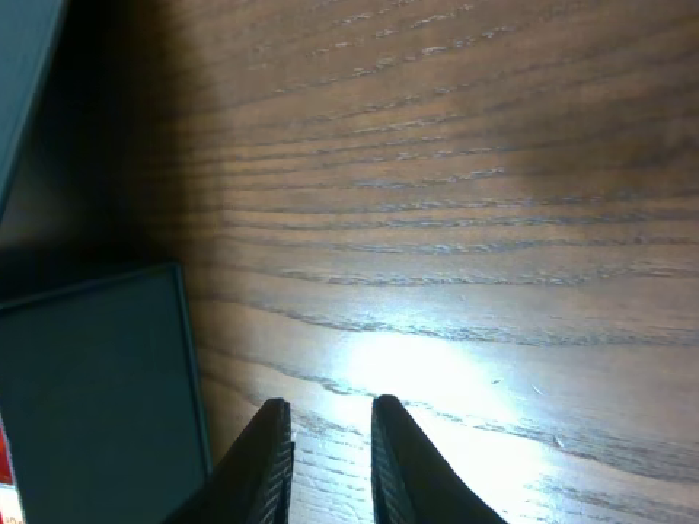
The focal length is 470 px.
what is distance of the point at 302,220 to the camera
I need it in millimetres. ~167 mm
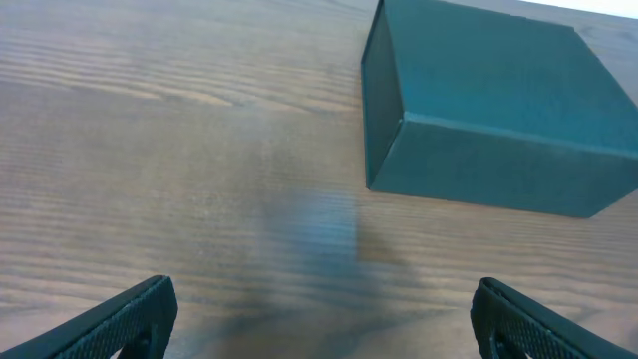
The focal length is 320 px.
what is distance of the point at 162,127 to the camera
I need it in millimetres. ~270 mm
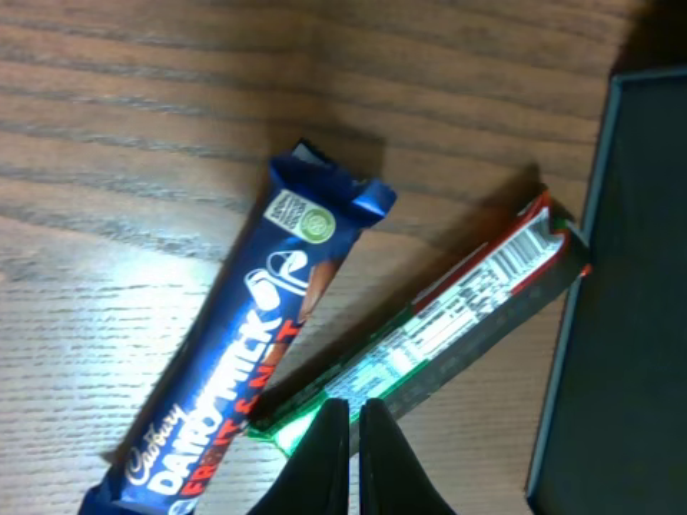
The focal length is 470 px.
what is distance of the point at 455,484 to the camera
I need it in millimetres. ~201 mm
